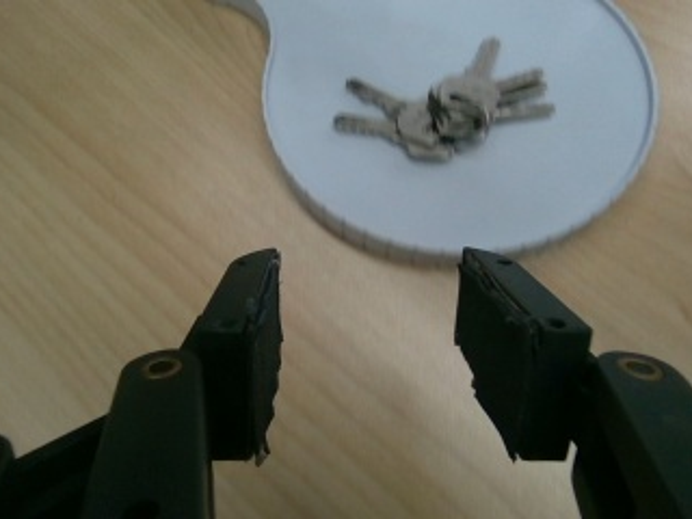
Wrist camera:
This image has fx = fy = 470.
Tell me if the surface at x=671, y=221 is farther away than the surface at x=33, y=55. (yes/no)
no
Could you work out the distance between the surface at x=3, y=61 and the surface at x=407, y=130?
approx. 8.8 inches
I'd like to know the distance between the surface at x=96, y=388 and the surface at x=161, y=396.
approx. 5.7 inches
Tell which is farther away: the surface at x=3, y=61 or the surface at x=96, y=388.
the surface at x=3, y=61
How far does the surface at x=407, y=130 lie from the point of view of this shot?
approx. 7.8 inches
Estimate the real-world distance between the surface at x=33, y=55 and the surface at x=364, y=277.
approx. 8.6 inches
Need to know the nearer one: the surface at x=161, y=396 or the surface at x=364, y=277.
the surface at x=161, y=396
